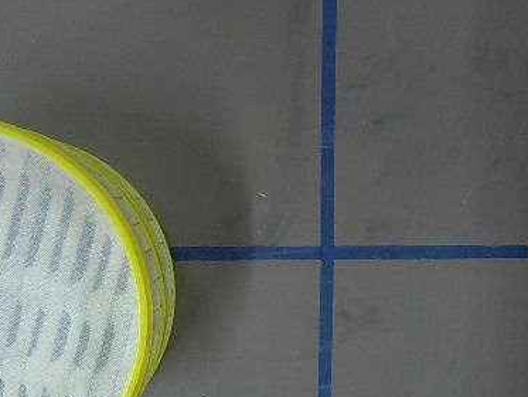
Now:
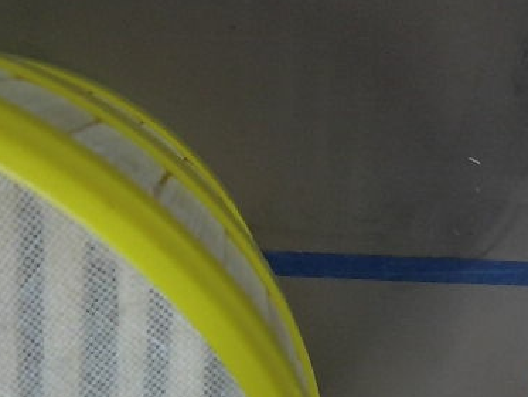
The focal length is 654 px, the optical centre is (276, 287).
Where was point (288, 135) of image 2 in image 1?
[168, 188]
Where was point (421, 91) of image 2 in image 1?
[230, 163]
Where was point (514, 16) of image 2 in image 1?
[269, 126]
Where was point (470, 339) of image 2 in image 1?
[278, 291]
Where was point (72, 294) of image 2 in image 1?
[57, 227]
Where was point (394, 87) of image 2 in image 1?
[217, 162]
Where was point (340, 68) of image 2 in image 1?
[190, 155]
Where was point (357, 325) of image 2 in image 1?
[215, 286]
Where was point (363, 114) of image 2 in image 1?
[203, 176]
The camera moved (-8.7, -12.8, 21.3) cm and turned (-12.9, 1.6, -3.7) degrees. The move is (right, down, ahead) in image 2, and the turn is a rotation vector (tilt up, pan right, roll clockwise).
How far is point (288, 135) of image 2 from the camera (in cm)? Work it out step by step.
Match in image 1: (168, 188)
Lens distortion: small
Without the rotation = (168, 188) rotated by (12.9, -1.6, 3.7) degrees = (154, 20)
Shift in x = 154 − 288 = -134 px
Pixels from centre = 154 − 276 = -122 px
Depth = (focal length × move right − pixels from centre × move ahead) ÷ shift = (654 × (-8.7) − (-122) × 21.3) ÷ (-134) = (-5689.8 − (-2598.6)) ÷ (-134) = -3091.2 ÷ (-134) = 23.1 cm
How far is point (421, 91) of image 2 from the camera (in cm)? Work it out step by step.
Match in image 1: (230, 163)
Lens distortion: small
Without the rotation = (230, 163) rotated by (12.9, -1.6, 3.7) degrees = (221, -3)
Shift in x = 221 − 421 = -200 px
Pixels from centre = 221 − 276 = -55 px
Depth = (focal length × move right − pixels from centre × move ahead) ÷ shift = (654 × (-8.7) − (-55) × 21.3) ÷ (-200) = (-5689.8 − (-1171.5)) ÷ (-200) = -4518.3 ÷ (-200) = 22.6 cm
